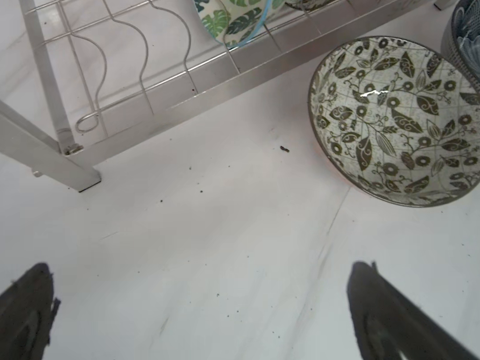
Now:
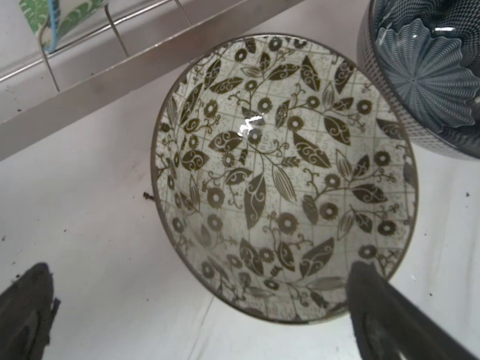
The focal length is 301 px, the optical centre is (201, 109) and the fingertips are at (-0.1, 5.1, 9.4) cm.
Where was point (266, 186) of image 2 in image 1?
[371, 145]
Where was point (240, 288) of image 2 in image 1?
[366, 196]
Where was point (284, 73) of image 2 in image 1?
[386, 65]
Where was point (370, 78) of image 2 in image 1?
[454, 65]
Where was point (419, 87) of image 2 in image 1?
out of view
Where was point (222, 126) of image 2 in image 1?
[338, 102]
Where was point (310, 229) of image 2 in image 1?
[408, 172]
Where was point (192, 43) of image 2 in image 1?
[328, 42]
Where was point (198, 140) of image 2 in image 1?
[323, 109]
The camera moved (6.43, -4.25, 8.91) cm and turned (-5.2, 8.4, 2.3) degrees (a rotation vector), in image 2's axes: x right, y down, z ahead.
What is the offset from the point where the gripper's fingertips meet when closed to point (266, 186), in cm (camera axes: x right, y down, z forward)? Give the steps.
In image 1: (371, 145)
Lens distortion: small
With the camera's turn undone = (371, 145) rotated by (5.2, -8.4, -2.3) degrees = (317, 110)
Disparity in y = 110 − 186 = -76 px
Pixels from centre = 110 − 109 = 1 px
Depth = (focal length × move down − pixels from centre × move ahead) / disparity = (301 × (-4.25) − 1 × 8.91) / (-76) = (-1279.25 − 8.91) / (-76) = -1288.16 / (-76) = 16.9 cm
Right of the camera ≈ 3.7 cm
Down from the camera ≈ 4.1 cm
Offset = (right, down, depth) − fingertips = (3.7, 4.1, 16.9) − (-0.1, 5.1, 9.4) = (3.8, -1.0, 7.5) cm
Between the fingers? no
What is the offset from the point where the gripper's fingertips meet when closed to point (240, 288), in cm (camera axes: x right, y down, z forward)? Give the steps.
In image 1: (366, 196)
Lens distortion: small
With the camera's turn undone = (366, 196) rotated by (5.2, -8.4, -2.3) degrees = (312, 157)
Disparity in y = 157 − 288 = -131 px
Pixels from centre = 157 − 109 = 48 px
Depth = (focal length × move down − pixels from centre × move ahead) / disparity = (301 × (-4.25) − 48 × 8.91) / (-131) = (-1279.25 − 427.68) / (-131) = -1706.93 / (-131) = 13.0 cm
Right of the camera ≈ 1.7 cm
Down from the camera ≈ 7.2 cm
Offset = (right, down, depth) − fingertips = (1.7, 7.2, 13.0) − (-0.1, 5.1, 9.4) = (1.8, 2.1, 3.6) cm
Between the fingers? no
